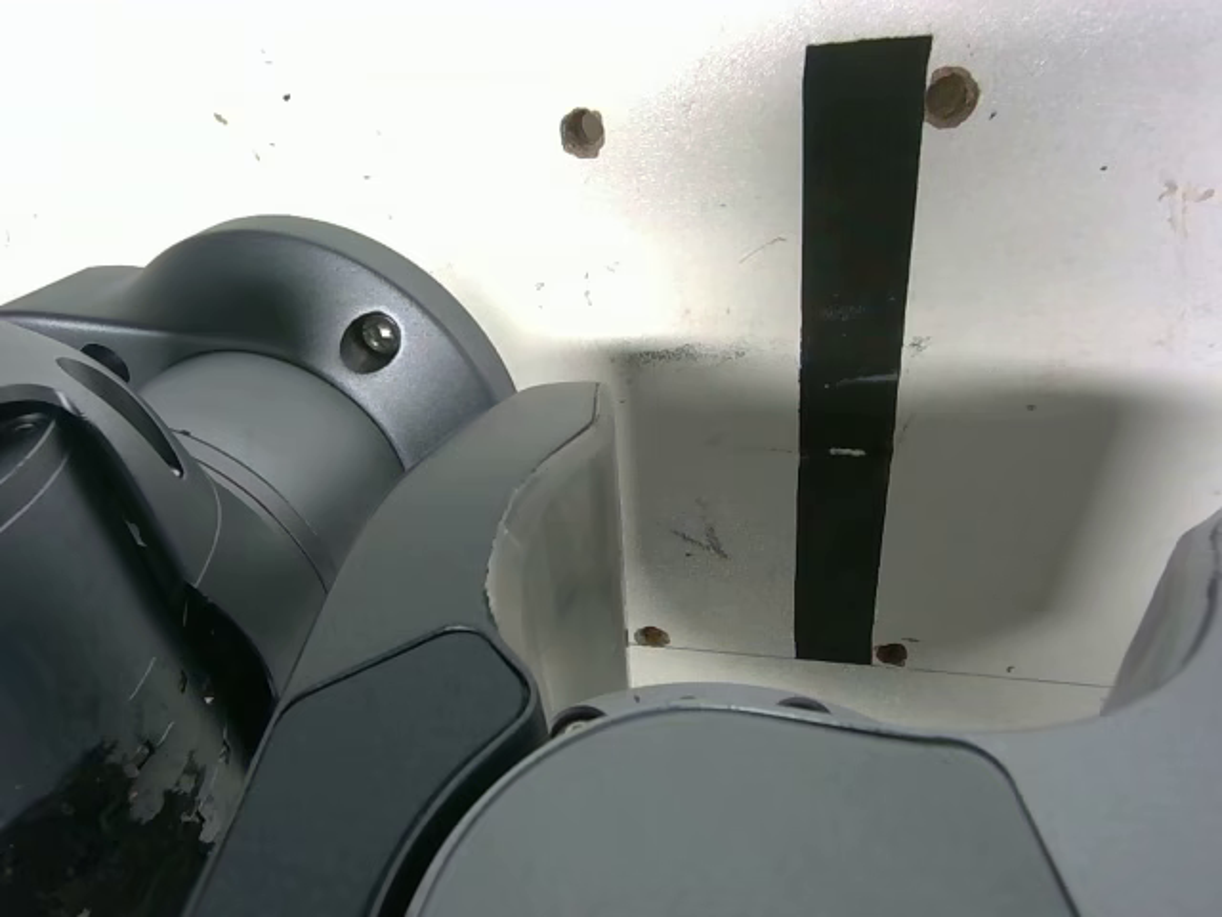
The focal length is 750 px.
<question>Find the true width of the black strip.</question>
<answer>About 0.020 m.</answer>
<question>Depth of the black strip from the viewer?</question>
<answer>About 0.152 m.</answer>
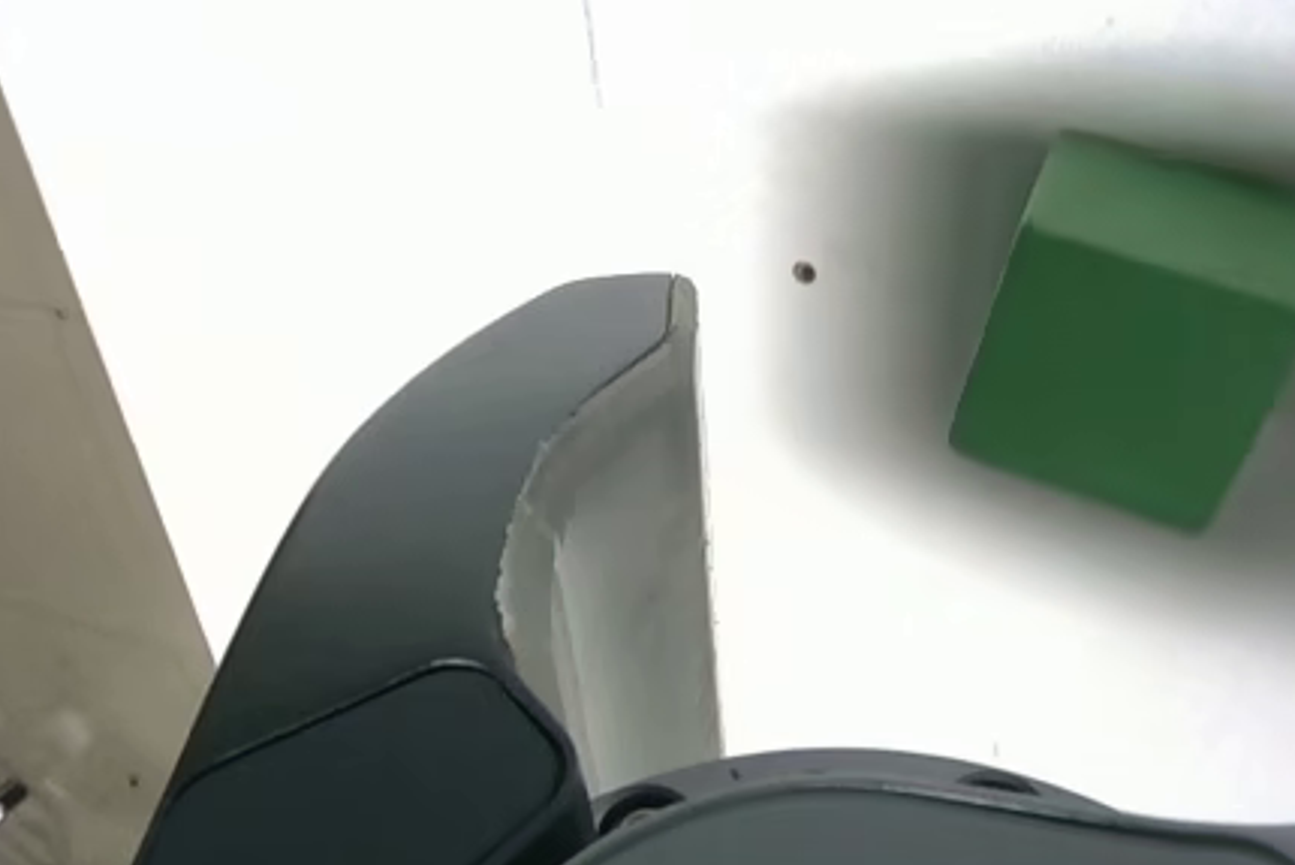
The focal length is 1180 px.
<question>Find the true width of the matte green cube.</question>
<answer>About 0.040 m.</answer>
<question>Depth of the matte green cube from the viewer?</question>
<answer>About 0.161 m.</answer>
